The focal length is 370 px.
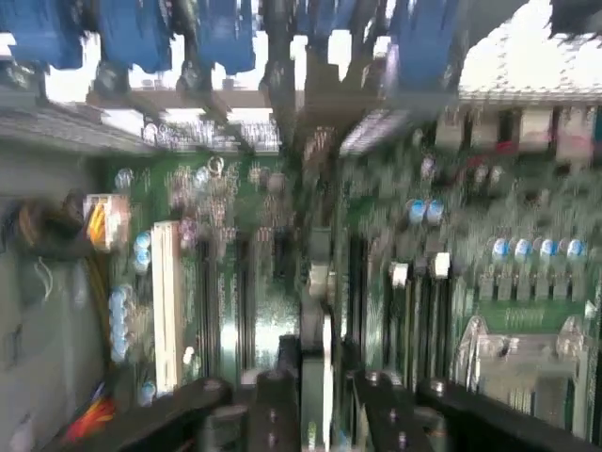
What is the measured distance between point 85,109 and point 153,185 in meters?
0.10

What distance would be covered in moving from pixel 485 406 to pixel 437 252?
12.0cm

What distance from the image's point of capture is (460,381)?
0.21 meters

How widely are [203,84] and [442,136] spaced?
0.13 metres

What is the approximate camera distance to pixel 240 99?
10.0 centimetres

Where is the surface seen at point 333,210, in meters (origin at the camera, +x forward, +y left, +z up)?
(0.197, -0.018, 0.011)

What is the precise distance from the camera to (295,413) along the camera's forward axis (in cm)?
8.6

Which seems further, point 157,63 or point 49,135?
point 49,135

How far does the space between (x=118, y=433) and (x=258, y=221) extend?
0.13m

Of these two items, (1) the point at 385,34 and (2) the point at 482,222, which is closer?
(1) the point at 385,34

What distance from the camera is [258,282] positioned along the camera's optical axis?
0.668 feet

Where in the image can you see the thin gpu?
(319, 311)

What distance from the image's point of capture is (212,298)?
0.667ft

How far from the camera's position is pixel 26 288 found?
0.496 ft

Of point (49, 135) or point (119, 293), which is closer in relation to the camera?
point (49, 135)

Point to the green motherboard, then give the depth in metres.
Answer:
(236, 235), 0.202 metres

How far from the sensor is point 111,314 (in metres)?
0.20

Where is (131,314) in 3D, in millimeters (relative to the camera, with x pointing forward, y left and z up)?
(201, 92, -46)

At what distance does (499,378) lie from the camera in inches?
8.14
